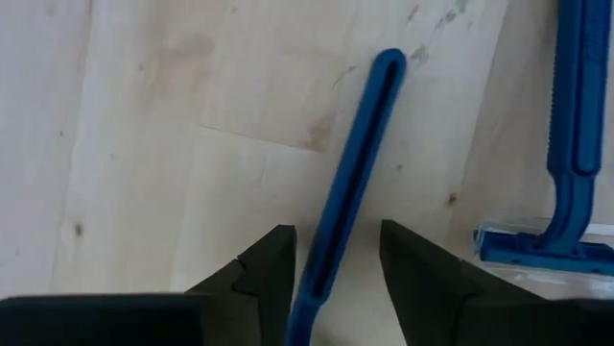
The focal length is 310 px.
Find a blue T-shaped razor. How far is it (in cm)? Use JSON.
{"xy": [565, 143], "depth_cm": 7.6}
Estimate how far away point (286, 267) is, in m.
0.083
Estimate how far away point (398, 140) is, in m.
0.092
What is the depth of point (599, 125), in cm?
7.5
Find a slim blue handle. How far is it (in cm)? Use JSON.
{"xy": [350, 183], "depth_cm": 9.7}
